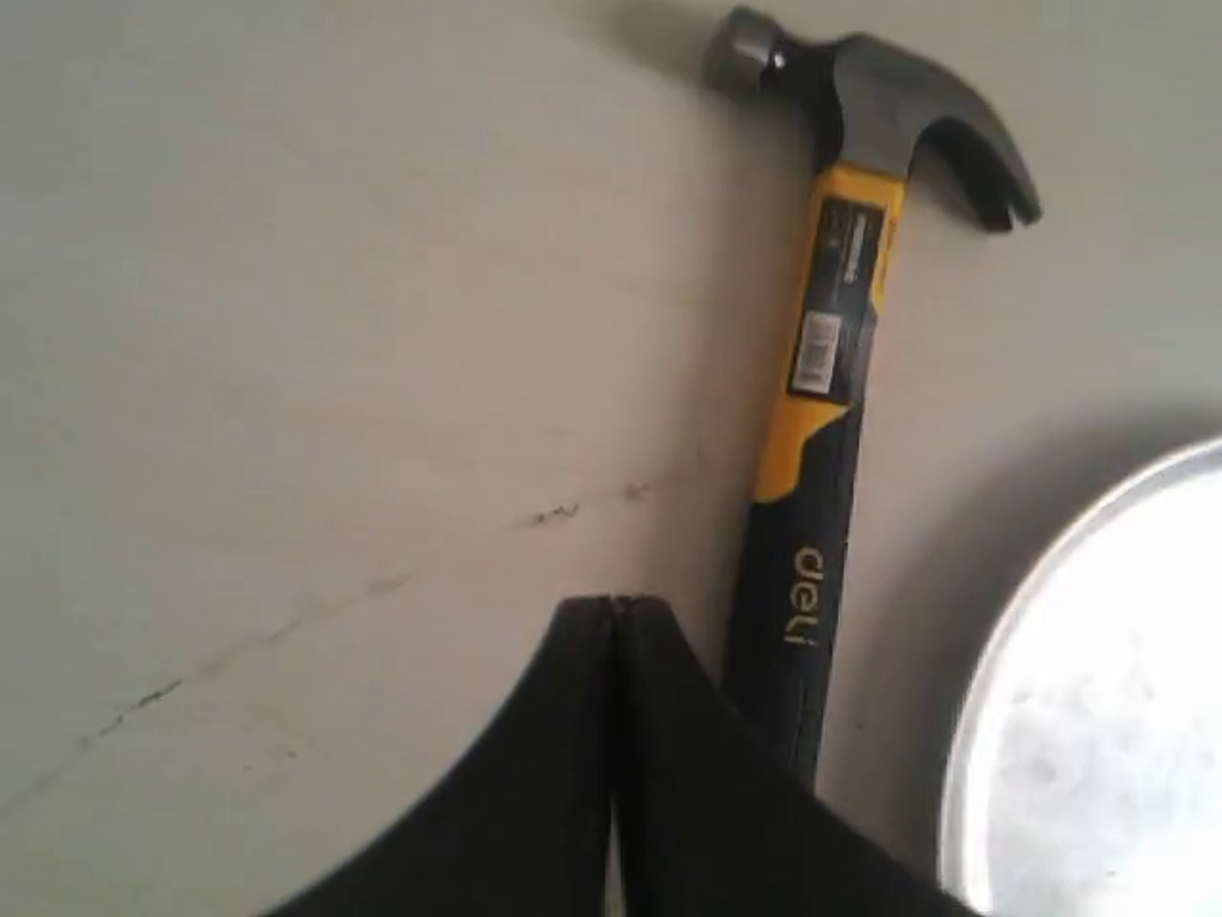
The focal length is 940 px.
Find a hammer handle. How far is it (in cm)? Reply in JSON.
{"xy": [791, 568], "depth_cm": 25.6}
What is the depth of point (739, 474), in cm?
27.9
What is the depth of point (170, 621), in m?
0.243
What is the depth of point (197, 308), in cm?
24.9
